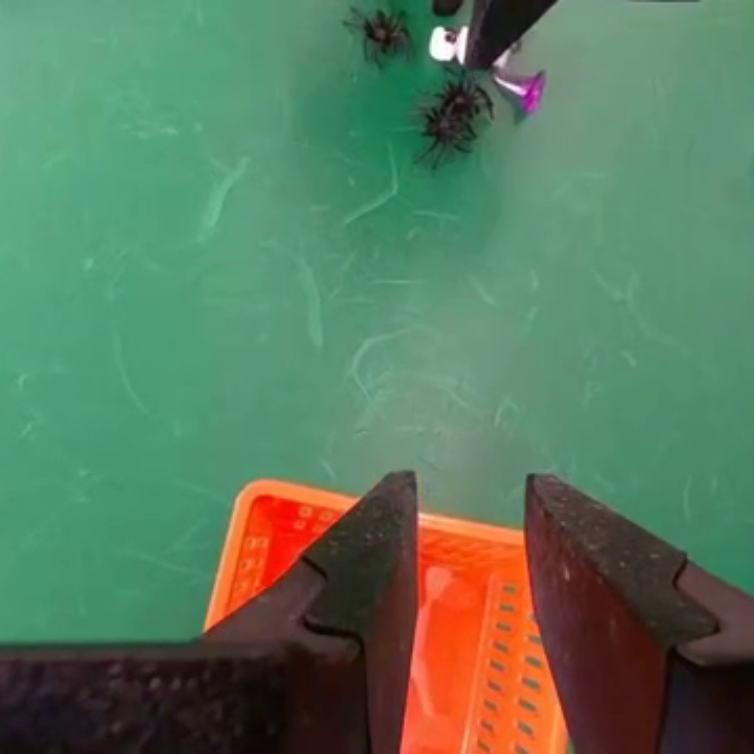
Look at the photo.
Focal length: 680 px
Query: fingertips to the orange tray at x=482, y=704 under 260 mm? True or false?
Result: True.
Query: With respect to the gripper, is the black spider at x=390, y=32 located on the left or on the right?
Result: left
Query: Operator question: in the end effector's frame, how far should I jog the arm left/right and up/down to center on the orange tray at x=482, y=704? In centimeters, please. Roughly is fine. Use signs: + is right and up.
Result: 2, -14
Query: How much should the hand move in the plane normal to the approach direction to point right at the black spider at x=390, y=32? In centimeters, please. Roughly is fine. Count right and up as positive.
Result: -2, 10
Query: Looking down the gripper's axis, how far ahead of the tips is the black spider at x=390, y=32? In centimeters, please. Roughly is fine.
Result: 24
